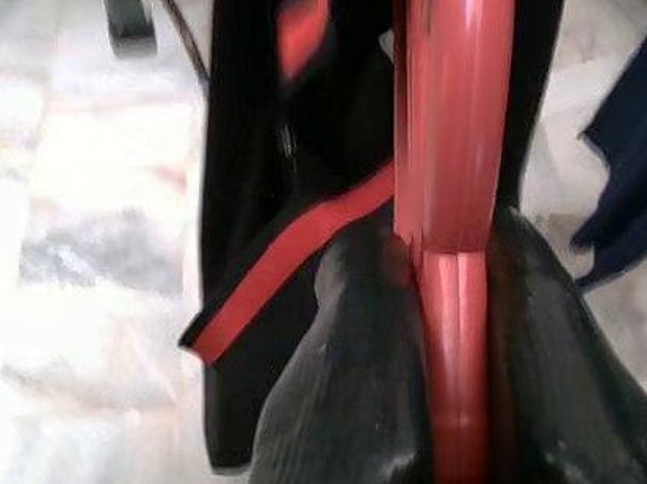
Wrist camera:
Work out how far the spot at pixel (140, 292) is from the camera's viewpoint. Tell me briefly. About 0.99 m.
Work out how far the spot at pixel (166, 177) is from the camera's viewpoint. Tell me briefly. About 1.10 m.
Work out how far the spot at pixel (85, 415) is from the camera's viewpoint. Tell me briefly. About 0.88 m.
